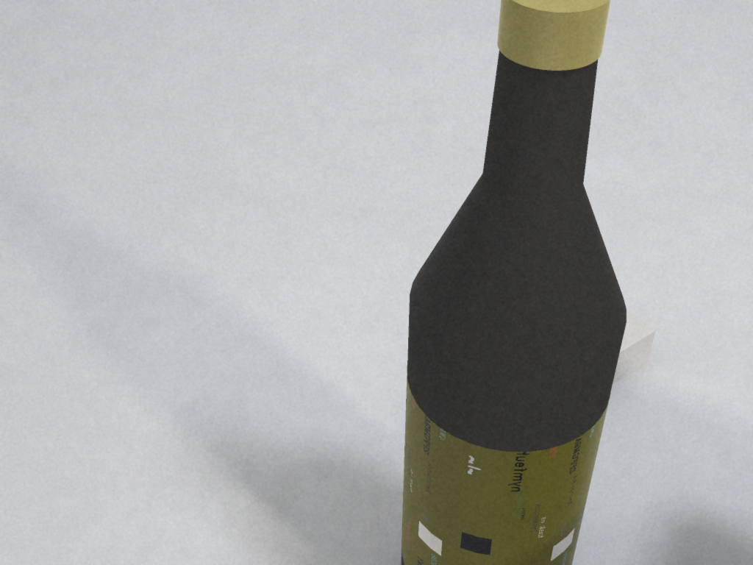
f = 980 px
closest between point (x=338, y=466) and point (x=578, y=424) - point (x=578, y=424)
point (x=154, y=534) range from camera - 49cm
range point (x=338, y=466) to point (x=154, y=534) - 10cm
point (x=245, y=408) or point (x=588, y=449) nearer camera - point (x=588, y=449)
